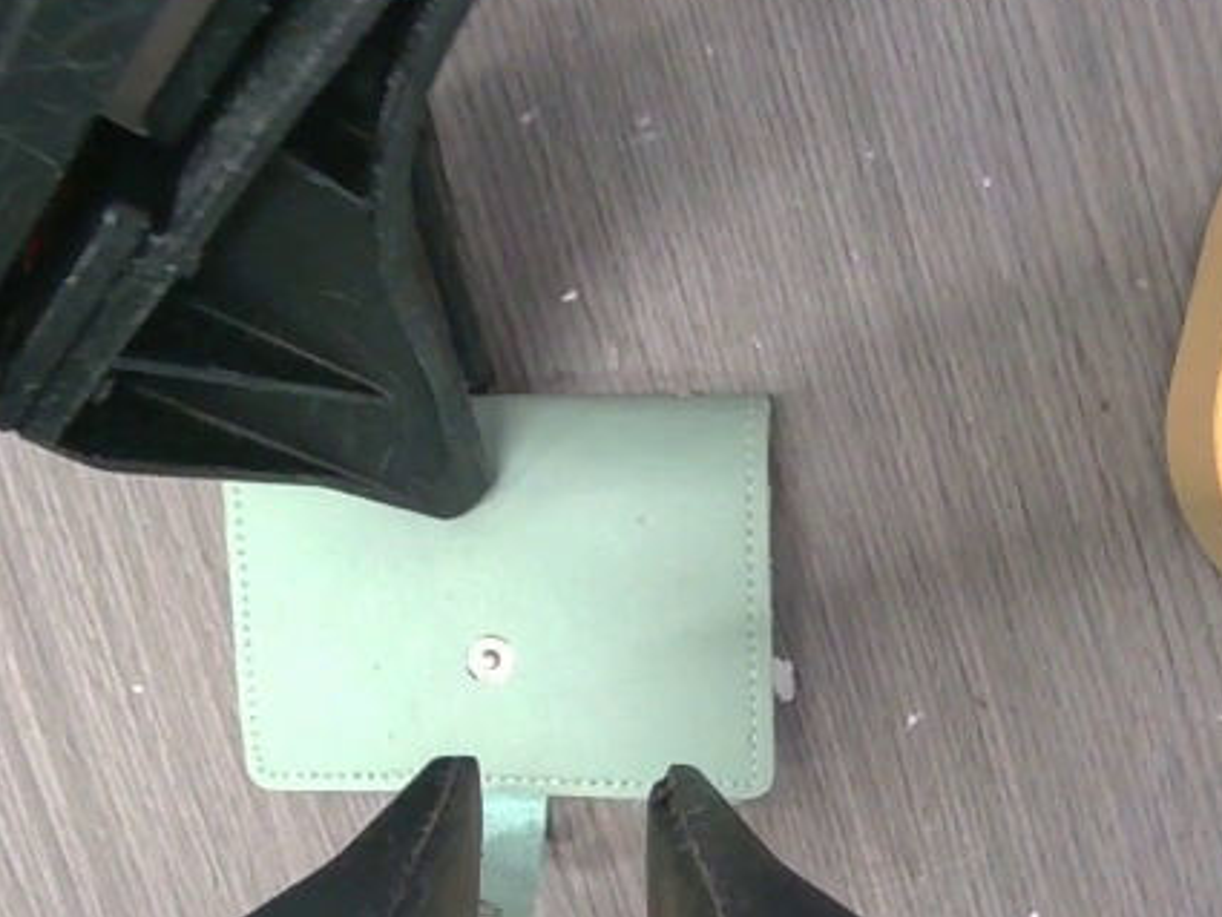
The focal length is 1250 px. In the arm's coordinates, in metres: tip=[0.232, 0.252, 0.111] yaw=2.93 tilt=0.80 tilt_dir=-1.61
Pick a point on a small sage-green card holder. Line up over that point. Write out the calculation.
Small sage-green card holder: pixel (530, 636)
Going straight down, the gripper lands at: (640, 695)
Gap right in the image ≈ -0.021 m
Gap up in the image ≈ 0.010 m
Image right, in the arm's axes = (cos(yaw), sin(yaw)) = (cos(2.93), sin(2.93)) = (-0.978, 0.210)
Image up, in the arm's axes = (-sin(yaw), cos(yaw)) = (-0.210, -0.978)
Move = gap right × image right + gap up × image up = -0.021 × (-0.978, 0.210) + 0.010 × (-0.210, -0.978) = (0.018, -0.014) m
Target = tip + move = (0.232, 0.252) + (0.018, -0.014) = (0.250, 0.238) m
Distance to move = √(0.018² + (-0.014)²) = 0.023 m
Lined up already (within 0.02 m)? 0.023 ≥ 0.02, so no
